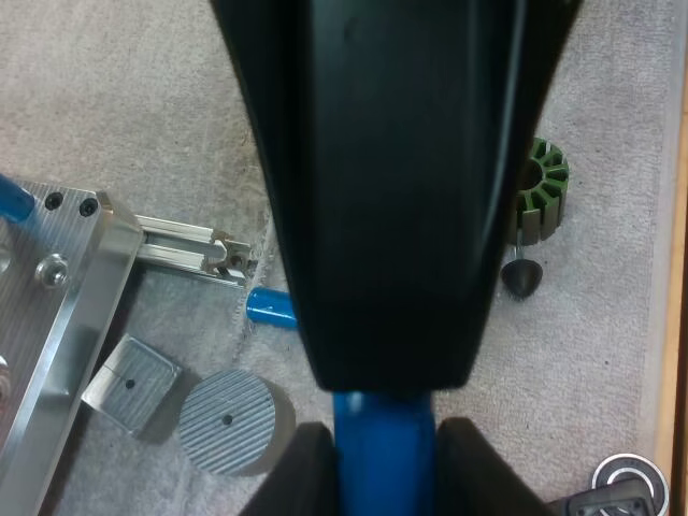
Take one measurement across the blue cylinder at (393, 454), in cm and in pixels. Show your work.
Physical span ≈ 1.3 cm
Endpoints: (338, 454), (434, 454)
Span in the image = 434 − 338 = 96 px
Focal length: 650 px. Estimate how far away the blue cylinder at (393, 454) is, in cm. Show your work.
Distance from the camera = focal length × physical span ÷ span in the image = 650 × 1.3 ÷ 96 = 8.8 cm
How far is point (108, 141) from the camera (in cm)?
42.2
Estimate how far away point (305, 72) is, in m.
0.06
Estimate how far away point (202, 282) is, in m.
0.37
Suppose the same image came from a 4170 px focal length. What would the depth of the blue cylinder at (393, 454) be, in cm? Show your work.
Distance from the camera = focal length × physical span ÷ span in the image = 4170 × 1.3 ÷ 96 = 56.5 cm
